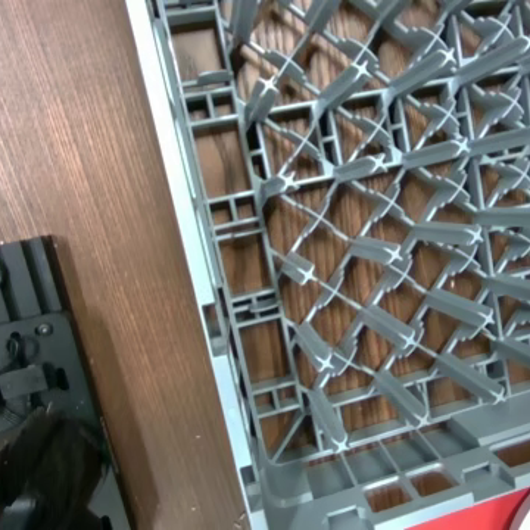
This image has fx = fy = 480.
(1) 5.5 inches forward along the gripper axis — would that still leave it short of the black metal bracket at <24, 354>? Answer yes or no.
Solution: yes
(2) Is the black metal bracket at <24, 354> left or right of the gripper, and by how much?
Solution: left: 7.3 inches
